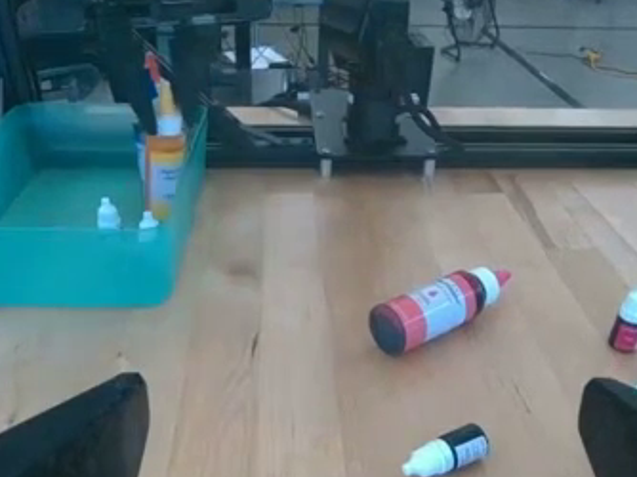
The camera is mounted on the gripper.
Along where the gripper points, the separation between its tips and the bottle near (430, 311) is 27.7 cm.
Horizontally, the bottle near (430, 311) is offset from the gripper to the right.
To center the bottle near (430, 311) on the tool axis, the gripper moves 6.7 cm to the right and 8.8 cm down.
